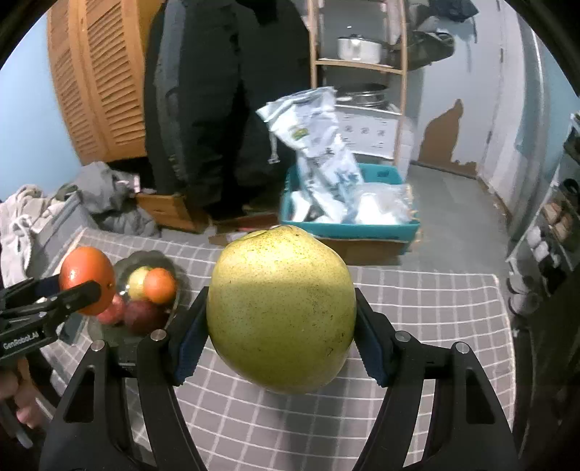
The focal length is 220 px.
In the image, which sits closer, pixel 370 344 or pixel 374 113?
pixel 370 344

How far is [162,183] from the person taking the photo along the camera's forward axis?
26.73 inches

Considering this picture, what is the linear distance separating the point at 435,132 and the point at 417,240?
3.962 ft

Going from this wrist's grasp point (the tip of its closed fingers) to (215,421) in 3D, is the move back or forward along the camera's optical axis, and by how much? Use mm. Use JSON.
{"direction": "forward", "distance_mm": 94}

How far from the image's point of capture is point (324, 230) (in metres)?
0.52

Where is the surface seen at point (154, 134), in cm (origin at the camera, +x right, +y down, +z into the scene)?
(-39.6, -31.5, 57.1)

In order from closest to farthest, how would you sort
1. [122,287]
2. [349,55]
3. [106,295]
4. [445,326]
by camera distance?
[106,295] < [445,326] < [122,287] < [349,55]

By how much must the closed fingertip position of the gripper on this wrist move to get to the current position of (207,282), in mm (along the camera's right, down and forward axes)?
(-137, 53, 265)

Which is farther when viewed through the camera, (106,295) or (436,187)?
(436,187)

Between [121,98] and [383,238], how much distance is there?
99.2cm

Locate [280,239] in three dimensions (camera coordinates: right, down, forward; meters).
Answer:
(0.000, 0.002, 0.096)

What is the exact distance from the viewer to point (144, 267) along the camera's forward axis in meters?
0.37

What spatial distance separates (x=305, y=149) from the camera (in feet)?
1.62

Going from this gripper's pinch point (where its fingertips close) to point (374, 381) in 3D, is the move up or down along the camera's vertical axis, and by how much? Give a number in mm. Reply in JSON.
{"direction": "down", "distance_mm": 186}

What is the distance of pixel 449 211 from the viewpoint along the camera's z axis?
1.03 metres

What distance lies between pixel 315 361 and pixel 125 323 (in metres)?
0.36

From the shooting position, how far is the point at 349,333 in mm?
89

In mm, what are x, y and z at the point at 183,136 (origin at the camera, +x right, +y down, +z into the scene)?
(-257, -259, 511)

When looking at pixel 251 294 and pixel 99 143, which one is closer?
pixel 251 294

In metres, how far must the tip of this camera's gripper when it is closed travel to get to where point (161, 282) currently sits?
0.29

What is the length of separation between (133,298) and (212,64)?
557 millimetres

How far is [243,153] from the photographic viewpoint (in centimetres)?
64.2

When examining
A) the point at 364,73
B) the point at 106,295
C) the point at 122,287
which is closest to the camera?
the point at 106,295

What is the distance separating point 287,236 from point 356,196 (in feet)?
1.60

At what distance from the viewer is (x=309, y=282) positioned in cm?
8.6

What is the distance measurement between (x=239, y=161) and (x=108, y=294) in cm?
58.0

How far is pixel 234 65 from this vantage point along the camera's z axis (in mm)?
437
